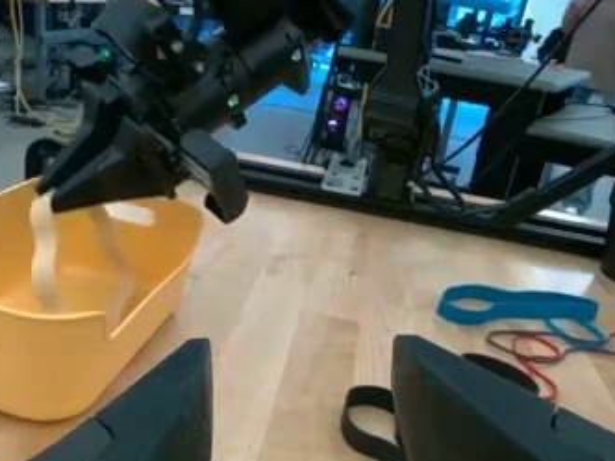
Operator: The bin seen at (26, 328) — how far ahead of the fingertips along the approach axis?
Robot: About 16.2 cm, forward only.
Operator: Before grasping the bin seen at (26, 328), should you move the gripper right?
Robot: No
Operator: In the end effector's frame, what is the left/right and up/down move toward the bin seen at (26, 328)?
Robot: You'd move 11.5 cm left and 7.8 cm down.
